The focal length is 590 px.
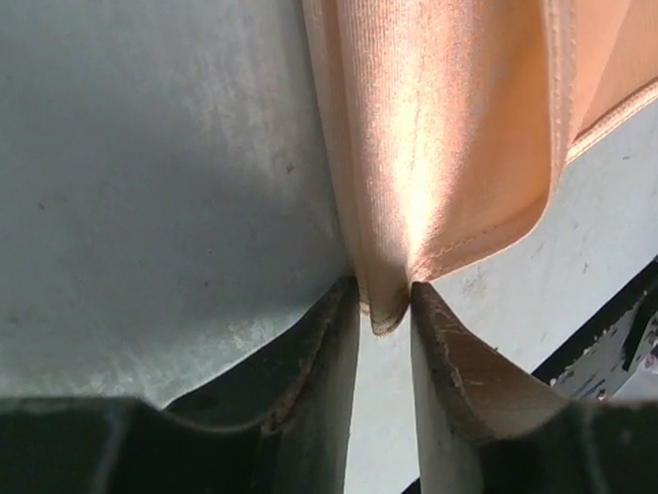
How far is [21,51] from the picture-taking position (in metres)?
0.079

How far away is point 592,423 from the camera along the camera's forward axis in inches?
1.27

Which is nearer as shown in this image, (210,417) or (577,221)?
(210,417)

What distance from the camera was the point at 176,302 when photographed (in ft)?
0.390

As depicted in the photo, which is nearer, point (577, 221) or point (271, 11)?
point (271, 11)

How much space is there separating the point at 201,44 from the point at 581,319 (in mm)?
273

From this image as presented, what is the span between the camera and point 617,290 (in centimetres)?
32.6

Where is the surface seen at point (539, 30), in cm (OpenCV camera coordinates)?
(5.4, -5.6, 14.4)

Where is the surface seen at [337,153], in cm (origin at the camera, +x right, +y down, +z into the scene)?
(0.2, -2.0, 12.2)

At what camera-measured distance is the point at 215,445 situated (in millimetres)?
45

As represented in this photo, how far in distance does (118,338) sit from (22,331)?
1.8 cm

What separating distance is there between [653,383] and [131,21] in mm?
579

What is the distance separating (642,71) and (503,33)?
0.098 m

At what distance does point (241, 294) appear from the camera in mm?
130

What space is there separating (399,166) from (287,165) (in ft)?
0.091

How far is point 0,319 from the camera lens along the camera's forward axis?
0.097m

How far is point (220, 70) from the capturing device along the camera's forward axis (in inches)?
3.88

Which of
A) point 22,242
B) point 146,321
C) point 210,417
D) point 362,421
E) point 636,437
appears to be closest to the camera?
point 636,437

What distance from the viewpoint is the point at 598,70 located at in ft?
0.593

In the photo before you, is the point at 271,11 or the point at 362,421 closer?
the point at 271,11

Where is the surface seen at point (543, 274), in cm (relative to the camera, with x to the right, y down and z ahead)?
(9.0, 1.1, 23.7)

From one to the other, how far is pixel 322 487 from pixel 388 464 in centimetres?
14.1

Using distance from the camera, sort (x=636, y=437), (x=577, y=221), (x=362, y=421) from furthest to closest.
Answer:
(x=577, y=221)
(x=362, y=421)
(x=636, y=437)
